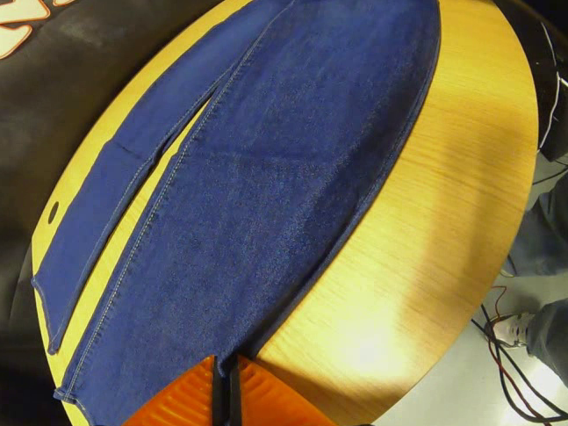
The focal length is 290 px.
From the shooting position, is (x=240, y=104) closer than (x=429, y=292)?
No

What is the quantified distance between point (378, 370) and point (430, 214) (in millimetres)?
85

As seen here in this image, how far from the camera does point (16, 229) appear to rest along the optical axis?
1.535ft

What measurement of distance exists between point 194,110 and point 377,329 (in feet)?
0.89

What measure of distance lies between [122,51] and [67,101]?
0.19m

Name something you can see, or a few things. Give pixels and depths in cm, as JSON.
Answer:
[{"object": "worktop", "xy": [444, 216], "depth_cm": 12.1}, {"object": "jeans", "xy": [269, 190], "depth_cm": 17.4}]

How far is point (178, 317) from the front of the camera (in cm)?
16.5

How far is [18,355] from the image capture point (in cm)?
40.5

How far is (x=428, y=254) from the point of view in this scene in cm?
11.7

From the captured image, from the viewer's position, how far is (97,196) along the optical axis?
1.009 ft

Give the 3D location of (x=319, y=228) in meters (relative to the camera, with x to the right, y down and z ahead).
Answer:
(0.019, 0.009, 0.147)

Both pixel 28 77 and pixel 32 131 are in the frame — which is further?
pixel 32 131

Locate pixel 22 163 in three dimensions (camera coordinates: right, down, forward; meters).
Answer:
(-0.581, -0.159, 0.427)

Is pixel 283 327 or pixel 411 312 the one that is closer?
pixel 411 312

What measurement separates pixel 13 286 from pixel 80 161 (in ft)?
1.53

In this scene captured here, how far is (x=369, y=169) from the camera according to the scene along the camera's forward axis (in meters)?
0.15

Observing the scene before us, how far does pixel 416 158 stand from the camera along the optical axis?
5.50 inches

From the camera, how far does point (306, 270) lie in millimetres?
142
